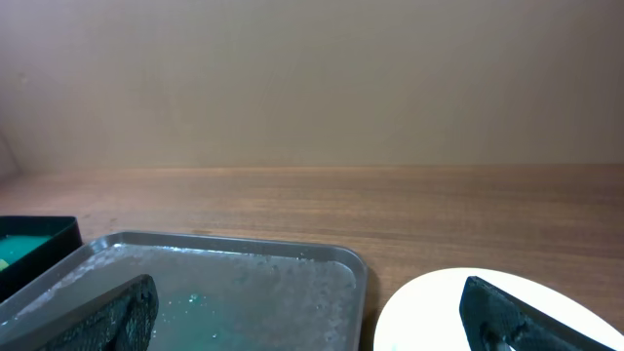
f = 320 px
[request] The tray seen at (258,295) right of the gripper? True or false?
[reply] False
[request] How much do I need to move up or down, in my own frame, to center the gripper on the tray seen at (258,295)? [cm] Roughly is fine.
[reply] Down 19 centimeters
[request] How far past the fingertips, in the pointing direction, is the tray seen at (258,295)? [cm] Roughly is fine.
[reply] Approx. 19 centimeters
